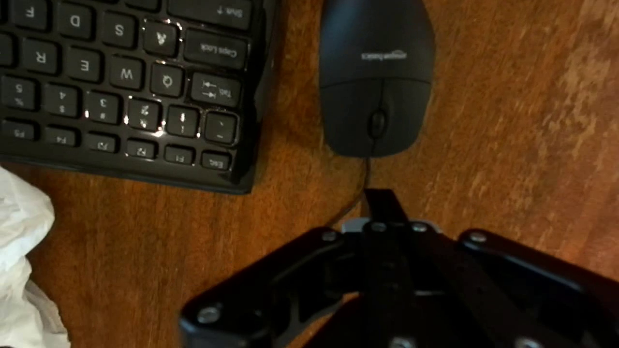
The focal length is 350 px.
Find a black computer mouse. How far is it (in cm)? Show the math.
Pixel: (377, 33)
Edges: (319, 78), (432, 78)
Size in pixels = 432 − 319 = 113 px
Actual size ≈ 5.9 cm
Distance from the camera = focal length × actual size / size in pixels = 350 × 5.9 / 113 = 18.3 cm
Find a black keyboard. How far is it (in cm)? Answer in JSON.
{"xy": [136, 76], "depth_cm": 17.3}
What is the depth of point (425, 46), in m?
0.180
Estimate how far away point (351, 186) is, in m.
0.228
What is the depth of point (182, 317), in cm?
8.2
